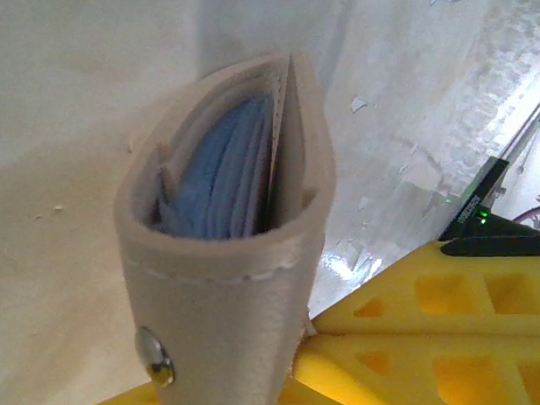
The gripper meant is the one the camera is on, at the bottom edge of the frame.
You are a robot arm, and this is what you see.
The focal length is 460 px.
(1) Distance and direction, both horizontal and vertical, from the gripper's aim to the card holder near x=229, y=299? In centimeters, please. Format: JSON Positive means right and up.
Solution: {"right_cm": 0.1, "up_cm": 4.8}
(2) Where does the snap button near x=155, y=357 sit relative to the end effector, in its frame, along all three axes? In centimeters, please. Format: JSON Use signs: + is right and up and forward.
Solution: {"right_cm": -0.7, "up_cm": 3.9, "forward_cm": -3.2}
